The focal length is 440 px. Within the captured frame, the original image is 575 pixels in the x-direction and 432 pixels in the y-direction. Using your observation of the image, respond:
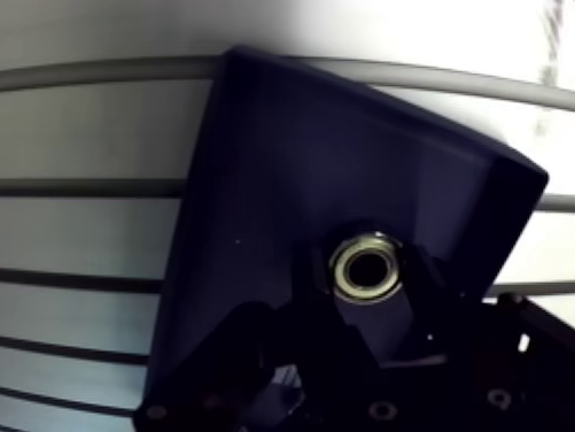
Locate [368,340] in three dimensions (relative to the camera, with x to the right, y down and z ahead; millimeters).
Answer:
(39, 60, 205)

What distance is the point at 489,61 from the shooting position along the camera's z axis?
0.15m

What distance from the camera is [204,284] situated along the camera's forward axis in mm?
193

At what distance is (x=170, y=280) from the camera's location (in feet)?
0.53

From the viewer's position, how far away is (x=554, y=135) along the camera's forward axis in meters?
0.17

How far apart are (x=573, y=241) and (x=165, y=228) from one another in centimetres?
20.1

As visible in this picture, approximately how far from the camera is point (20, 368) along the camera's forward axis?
0.23 m

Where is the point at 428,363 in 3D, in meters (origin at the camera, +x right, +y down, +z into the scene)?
(0.037, 0.038, 0.106)

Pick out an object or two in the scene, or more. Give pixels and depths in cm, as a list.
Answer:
- bearing (368,267): 18.0 cm

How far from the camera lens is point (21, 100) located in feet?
0.52

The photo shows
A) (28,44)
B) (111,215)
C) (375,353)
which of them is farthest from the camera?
(375,353)

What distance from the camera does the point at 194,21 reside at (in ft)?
0.49

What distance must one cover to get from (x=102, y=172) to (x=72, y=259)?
50 mm

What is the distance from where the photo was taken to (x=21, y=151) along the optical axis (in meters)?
0.17

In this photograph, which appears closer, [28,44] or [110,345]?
[28,44]

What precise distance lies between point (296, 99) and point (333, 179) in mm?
35

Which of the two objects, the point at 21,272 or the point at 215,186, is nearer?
the point at 215,186

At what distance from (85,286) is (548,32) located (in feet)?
0.80
